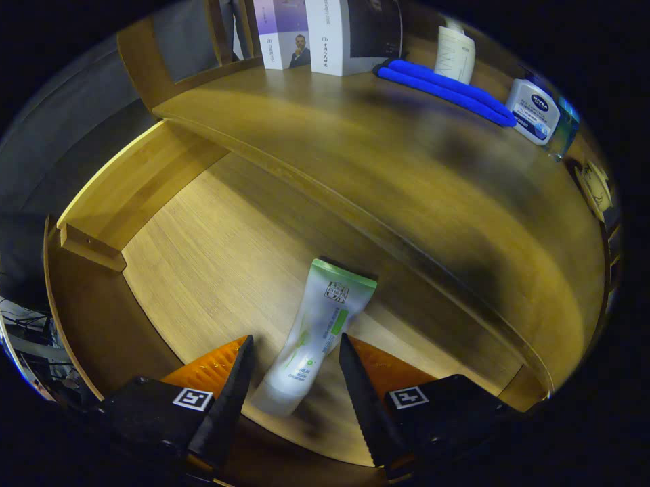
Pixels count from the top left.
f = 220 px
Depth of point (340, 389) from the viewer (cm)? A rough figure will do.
approx. 13 cm
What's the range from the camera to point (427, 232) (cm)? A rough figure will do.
approx. 7 cm
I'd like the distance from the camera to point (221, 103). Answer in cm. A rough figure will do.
approx. 12 cm
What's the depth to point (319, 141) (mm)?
approx. 95 mm
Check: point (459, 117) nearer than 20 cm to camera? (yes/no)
yes
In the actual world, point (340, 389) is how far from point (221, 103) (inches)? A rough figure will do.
approx. 10 in
